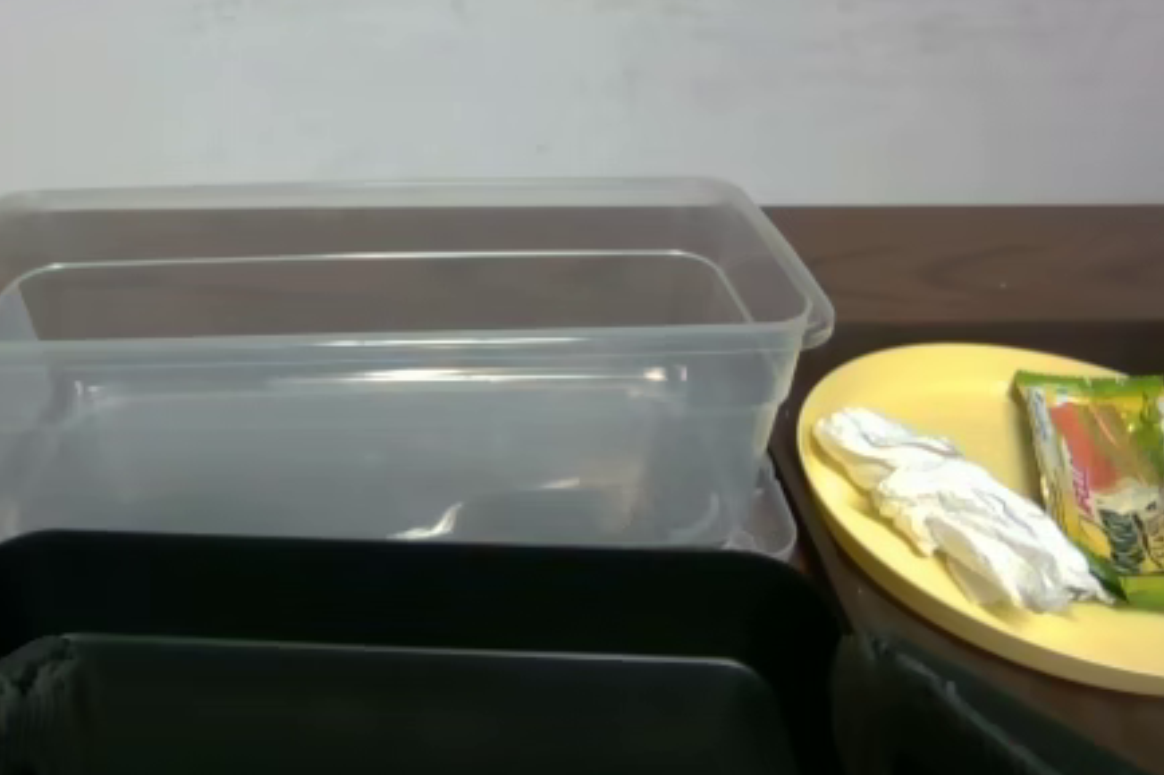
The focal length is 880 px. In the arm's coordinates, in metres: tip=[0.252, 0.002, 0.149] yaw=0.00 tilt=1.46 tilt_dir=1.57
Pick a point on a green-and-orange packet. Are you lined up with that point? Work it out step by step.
Green-and-orange packet: pixel (1122, 486)
Spot straight below the gripper: below the picture
Offset right in the picture ≈ 0.261 m
Offset up in the picture ≈ 0.199 m
Picture right, in the arm's axes = (cos(yaw), sin(yaw)) = (cos(0.00), sin(0.00)) = (1.000, 0.000)
Picture up, in the arm's axes = (-sin(yaw), cos(yaw)) = (0.000, 1.000)
Move = offset right × picture right + offset up × picture up = 0.261 × (1.000, 0.000) + 0.199 × (0.000, 1.000) = (0.261, 0.199) m
Goal = tip + move = (0.252, 0.002) + (0.261, 0.199) = (0.513, 0.201) m
Distance to move = √(0.261² + 0.199²) = 0.328 m
Lined up (within 0.02 m)? 0.328 ≥ 0.02, so no
